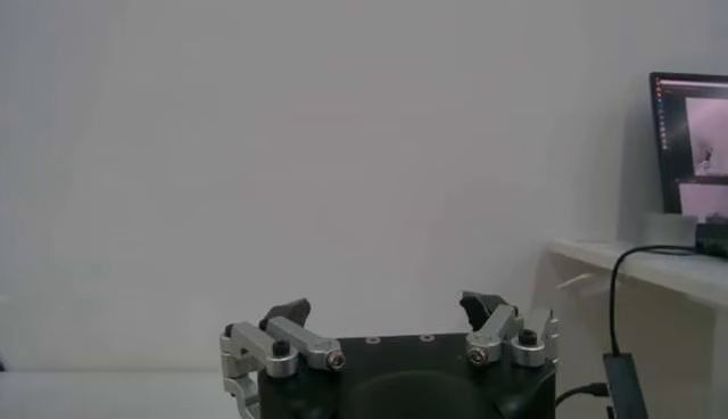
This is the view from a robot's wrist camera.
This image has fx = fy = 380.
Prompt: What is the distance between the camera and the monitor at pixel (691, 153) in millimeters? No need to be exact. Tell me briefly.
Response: About 529 millimeters.

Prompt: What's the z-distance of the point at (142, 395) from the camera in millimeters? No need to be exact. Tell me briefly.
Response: 511 millimeters.

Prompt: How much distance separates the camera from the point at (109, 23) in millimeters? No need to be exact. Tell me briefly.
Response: Its depth is about 521 millimeters.

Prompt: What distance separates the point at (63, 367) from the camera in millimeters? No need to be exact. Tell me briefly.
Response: That's 563 millimeters.

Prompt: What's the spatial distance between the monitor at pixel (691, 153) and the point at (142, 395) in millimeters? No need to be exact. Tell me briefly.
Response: About 835 millimeters.

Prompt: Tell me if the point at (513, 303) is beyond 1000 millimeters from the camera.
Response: no

